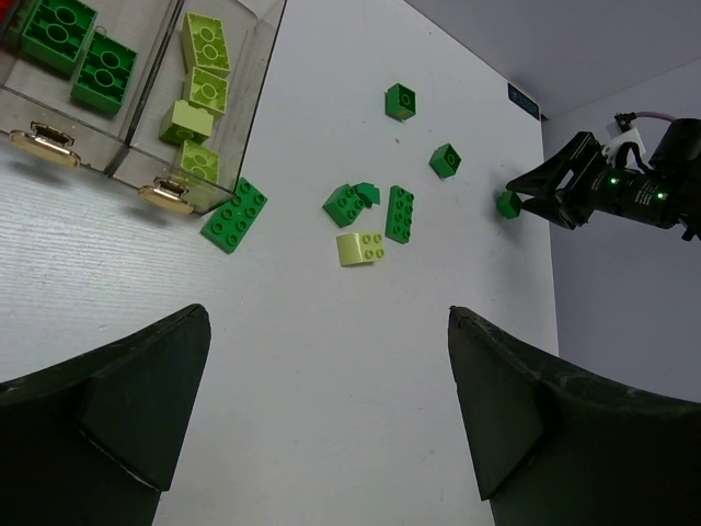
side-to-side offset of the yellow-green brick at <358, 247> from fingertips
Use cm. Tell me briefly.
For the yellow-green brick at <358, 247>: 2.1 cm to the right.

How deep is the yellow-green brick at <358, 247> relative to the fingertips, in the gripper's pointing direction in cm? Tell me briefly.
Around 21.9 cm forward.

